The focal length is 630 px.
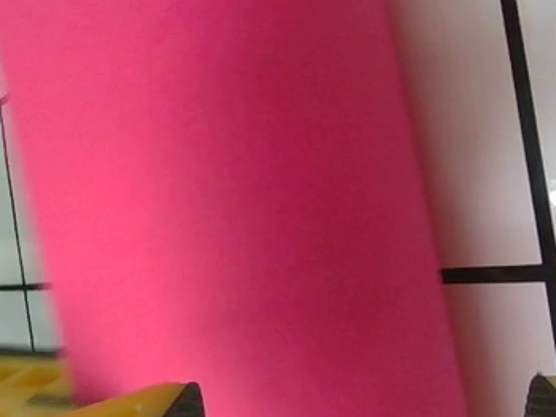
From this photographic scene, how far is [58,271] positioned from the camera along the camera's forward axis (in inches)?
4.70

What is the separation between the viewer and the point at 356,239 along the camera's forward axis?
0.12 m

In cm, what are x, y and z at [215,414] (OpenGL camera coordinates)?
(-1.1, -3.7, -11.8)

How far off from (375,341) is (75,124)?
0.225 feet

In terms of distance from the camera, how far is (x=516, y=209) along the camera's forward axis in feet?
0.45

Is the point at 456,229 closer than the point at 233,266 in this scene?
No

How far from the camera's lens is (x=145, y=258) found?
11.5cm

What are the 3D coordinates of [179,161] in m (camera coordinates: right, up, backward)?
(-0.017, 0.008, -0.112)

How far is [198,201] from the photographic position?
11.2 cm

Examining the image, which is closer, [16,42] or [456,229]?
[16,42]

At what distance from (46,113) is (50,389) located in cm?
6.5

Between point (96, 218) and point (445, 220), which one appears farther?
point (445, 220)

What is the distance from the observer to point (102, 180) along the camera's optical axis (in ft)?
0.38

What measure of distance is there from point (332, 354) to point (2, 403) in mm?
73

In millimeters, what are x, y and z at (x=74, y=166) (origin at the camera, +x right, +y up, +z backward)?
(-36, 8, -116)

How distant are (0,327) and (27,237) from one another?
0.257ft

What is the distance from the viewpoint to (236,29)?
0.11 metres

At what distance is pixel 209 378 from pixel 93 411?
34 millimetres

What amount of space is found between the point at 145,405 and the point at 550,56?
0.335ft

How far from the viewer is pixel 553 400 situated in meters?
0.08

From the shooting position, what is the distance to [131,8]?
0.11 m
